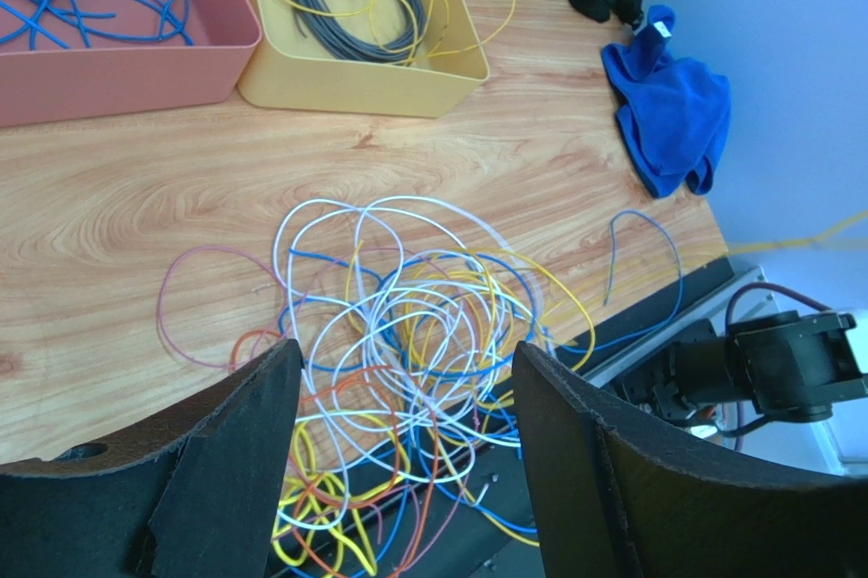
my fingertips and the yellow bin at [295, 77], less than 11 cm apart?
a: Yes b: No
b
